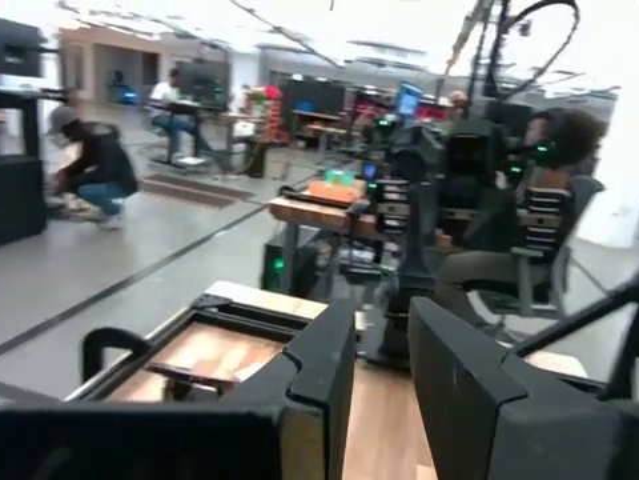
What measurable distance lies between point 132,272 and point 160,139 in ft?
11.047

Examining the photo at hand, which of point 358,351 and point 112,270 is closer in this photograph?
point 358,351

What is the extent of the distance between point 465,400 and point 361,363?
2.294 feet

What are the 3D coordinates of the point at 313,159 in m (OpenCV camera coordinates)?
(-0.067, -1.037, 5.593)

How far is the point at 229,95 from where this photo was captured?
5562mm

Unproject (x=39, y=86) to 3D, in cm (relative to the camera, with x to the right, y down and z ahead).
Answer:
(-231.4, -127.4, 371.4)

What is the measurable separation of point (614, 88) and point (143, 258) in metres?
4.942

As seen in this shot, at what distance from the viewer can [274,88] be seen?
17.903 ft

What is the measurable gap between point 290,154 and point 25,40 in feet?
9.508

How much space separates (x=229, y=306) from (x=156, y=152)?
5686 mm

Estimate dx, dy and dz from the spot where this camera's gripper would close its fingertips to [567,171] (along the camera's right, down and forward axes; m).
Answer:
(0.231, -0.089, 0.306)

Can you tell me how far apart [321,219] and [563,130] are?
1414 millimetres

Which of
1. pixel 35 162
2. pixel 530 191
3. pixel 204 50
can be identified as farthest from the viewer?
pixel 204 50

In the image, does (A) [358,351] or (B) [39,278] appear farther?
(B) [39,278]

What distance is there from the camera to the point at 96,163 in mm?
3647

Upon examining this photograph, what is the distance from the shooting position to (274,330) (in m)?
0.785

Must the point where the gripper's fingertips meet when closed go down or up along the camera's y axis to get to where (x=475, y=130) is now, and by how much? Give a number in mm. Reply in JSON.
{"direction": "up", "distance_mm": 148}

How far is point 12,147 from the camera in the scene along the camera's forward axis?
3.716 meters

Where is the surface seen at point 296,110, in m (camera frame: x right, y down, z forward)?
(-0.284, -1.637, 5.483)

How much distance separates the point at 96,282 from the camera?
9.272ft

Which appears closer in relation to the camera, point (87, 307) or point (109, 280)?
point (87, 307)

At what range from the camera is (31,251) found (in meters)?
3.157

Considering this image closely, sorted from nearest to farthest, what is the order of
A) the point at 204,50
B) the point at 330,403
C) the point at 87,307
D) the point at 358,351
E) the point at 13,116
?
1. the point at 330,403
2. the point at 358,351
3. the point at 87,307
4. the point at 13,116
5. the point at 204,50

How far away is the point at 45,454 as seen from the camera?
1.43 inches

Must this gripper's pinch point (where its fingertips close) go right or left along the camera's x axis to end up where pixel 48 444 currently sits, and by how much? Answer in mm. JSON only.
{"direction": "left", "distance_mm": 40}

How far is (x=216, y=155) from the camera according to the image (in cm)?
582.0

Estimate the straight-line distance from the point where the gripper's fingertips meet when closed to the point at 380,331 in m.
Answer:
0.704
